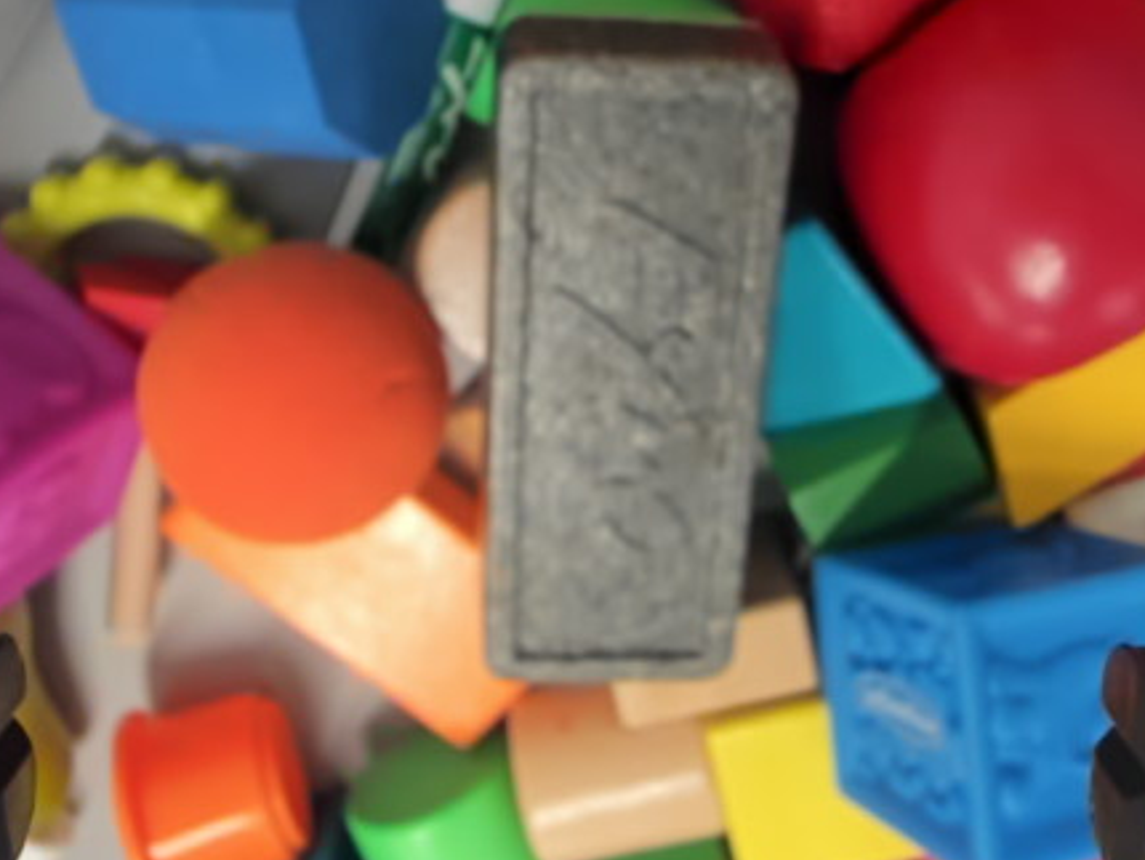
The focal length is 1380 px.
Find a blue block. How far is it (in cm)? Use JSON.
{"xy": [246, 6], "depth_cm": 23.0}
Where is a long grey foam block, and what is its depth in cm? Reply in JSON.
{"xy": [643, 134], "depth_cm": 22.7}
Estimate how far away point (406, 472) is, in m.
0.26
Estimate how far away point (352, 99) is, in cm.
24.7
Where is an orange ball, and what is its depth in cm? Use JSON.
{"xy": [294, 395], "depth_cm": 24.1}
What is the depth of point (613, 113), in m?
0.23
